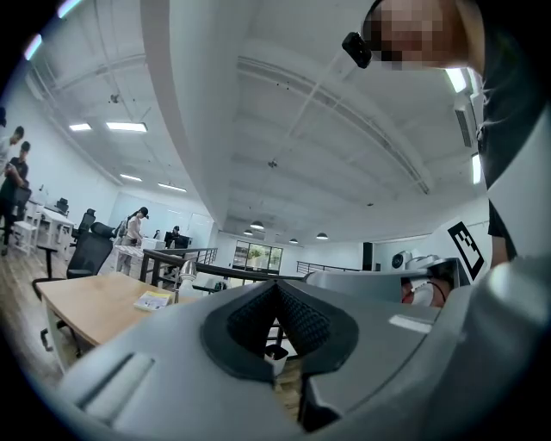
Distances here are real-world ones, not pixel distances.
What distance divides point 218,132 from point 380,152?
134.68 inches

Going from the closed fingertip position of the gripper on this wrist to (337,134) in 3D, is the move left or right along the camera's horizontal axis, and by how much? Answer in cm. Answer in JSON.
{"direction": "right", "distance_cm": 128.4}

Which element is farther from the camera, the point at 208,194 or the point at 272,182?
the point at 272,182

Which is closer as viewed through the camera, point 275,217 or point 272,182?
point 272,182

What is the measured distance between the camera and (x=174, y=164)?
12.184ft

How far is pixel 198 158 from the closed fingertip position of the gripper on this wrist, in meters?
1.949

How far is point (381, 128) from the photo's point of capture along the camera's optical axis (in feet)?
5.240

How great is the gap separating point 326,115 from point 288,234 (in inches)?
240.34

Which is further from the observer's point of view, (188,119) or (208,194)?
(208,194)

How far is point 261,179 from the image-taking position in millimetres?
4391

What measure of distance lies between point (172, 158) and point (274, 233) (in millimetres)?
5767

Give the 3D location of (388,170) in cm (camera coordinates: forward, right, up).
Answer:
(273.1, 306.5, 128.7)

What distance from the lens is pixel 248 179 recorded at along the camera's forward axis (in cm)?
447.2

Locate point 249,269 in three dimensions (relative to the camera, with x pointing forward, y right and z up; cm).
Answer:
(685.9, -143.0, -285.9)

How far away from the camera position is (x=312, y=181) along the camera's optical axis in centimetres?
403.8

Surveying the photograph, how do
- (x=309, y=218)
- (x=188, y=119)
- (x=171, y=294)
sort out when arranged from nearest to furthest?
(x=171, y=294) < (x=188, y=119) < (x=309, y=218)

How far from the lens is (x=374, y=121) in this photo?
154.0cm

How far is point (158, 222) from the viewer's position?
14.185ft

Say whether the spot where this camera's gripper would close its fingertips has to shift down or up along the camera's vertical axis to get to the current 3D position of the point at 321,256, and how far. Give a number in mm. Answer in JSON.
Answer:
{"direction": "down", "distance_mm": 1973}

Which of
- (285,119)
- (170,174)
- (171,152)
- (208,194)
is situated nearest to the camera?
(285,119)

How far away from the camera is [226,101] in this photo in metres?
1.517

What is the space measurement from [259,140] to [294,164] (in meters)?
1.126

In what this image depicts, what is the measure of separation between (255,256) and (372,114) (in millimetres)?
7260

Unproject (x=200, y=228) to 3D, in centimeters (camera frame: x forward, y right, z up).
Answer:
(509.0, -319.0, -46.7)

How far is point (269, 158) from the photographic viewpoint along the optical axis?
331.7 cm

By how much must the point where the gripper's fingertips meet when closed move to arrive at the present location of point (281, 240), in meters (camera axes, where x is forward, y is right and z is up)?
(7.182, 0.385, -1.255)

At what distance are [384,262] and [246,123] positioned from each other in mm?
7506
